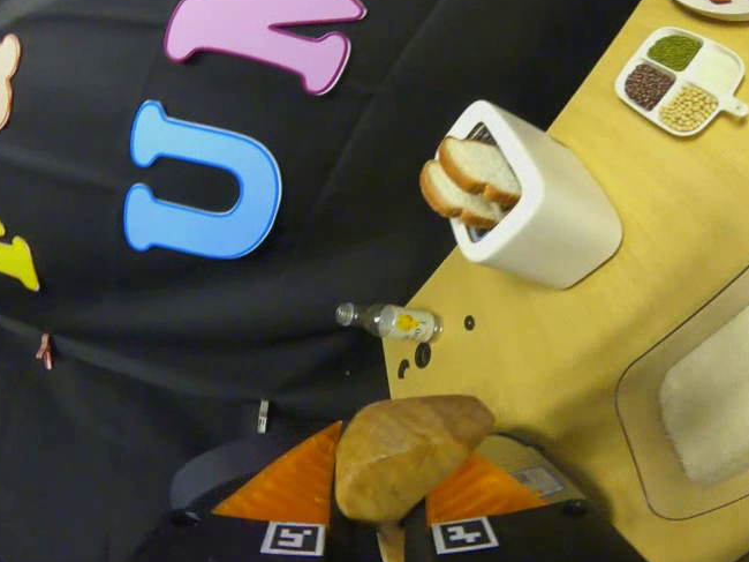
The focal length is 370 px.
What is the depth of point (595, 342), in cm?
36.4
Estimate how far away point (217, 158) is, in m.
0.588
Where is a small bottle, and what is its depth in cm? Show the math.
Location: (398, 323)
Opposite edges: (335, 313), (440, 328)
Size in pixels = √((440 - 335)² + (328 - 313)²) = 106 px
Real size ≈ 19.5 cm
Distance = focal length × real size / size in pixels = 370 × 19.5 / 106 = 68.1 cm
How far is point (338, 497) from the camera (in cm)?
7.9
